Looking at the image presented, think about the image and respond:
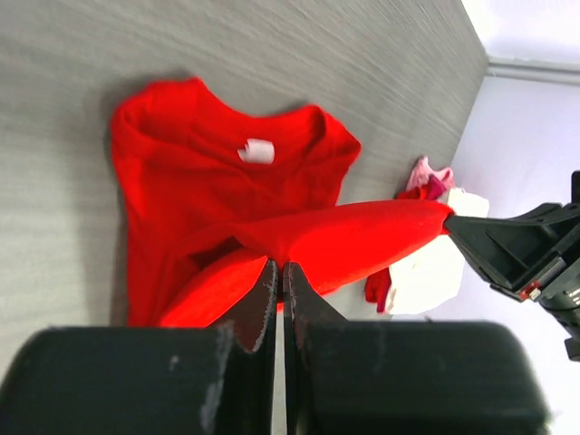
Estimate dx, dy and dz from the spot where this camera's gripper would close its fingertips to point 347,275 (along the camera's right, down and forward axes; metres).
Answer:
(0.034, 0.012, 0.043)

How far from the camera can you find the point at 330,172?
0.359m

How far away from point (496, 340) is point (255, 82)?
26.3 cm

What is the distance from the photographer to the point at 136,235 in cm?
22.3

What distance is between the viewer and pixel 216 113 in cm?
24.1

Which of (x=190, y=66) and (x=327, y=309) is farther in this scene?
(x=190, y=66)

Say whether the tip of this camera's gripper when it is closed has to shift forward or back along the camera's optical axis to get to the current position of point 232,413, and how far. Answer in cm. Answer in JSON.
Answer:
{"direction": "back", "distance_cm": 11.2}

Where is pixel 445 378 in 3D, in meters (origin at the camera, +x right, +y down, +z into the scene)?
(0.013, 0.014, 0.031)

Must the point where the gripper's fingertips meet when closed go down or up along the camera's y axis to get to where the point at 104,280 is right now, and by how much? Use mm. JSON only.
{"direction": "down", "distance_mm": 22}

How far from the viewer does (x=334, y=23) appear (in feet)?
1.013

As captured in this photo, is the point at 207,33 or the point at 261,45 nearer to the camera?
the point at 207,33

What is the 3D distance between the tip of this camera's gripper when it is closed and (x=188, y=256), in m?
0.102

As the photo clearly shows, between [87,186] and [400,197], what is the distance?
17.89 inches

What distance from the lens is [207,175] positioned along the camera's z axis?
25.3 centimetres

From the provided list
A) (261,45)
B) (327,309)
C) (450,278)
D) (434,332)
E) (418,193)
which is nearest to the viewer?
(434,332)

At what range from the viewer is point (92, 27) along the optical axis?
6.93 inches

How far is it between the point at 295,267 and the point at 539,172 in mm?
718

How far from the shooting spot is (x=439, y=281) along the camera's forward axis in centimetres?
62.6

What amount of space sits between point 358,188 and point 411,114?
140 mm

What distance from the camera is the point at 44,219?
191mm

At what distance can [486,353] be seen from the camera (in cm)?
3.2

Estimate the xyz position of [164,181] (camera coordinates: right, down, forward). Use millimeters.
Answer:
(-82, -24, 230)

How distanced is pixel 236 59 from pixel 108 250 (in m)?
0.154

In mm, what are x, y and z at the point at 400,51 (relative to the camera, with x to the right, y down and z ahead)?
(126, -194, 408)

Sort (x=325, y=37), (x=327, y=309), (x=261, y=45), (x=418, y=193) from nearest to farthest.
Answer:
(x=327, y=309)
(x=261, y=45)
(x=325, y=37)
(x=418, y=193)

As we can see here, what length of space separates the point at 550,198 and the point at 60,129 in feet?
2.523

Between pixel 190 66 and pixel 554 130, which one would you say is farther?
pixel 554 130
